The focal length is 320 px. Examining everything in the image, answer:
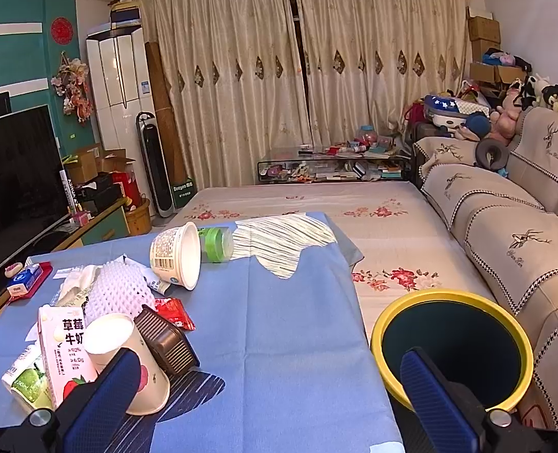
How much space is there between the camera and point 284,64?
8.533 ft

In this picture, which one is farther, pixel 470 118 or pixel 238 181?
pixel 238 181

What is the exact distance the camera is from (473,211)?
50.23 inches

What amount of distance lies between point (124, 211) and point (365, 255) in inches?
72.83

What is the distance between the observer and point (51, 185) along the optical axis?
1.753 meters

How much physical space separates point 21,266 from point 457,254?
2.282 m

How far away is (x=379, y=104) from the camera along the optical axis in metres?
2.626

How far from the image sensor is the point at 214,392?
0.270 m

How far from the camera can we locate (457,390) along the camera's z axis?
68 millimetres

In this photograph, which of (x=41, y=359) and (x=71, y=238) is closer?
(x=41, y=359)

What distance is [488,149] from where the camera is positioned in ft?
5.760

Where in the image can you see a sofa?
[555,256]

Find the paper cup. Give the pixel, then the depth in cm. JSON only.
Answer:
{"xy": [148, 370], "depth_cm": 24.4}

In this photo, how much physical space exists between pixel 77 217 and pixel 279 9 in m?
2.367

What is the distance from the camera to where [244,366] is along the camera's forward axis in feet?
0.981

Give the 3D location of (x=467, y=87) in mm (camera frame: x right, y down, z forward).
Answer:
(1586, -1225, 2147)

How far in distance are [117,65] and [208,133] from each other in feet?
3.595

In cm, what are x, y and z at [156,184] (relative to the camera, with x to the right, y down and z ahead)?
(-102.8, -37.1, 251.3)

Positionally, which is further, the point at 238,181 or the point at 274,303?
the point at 238,181

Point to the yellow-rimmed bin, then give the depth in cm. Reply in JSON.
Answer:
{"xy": [452, 343], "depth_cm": 43.7}
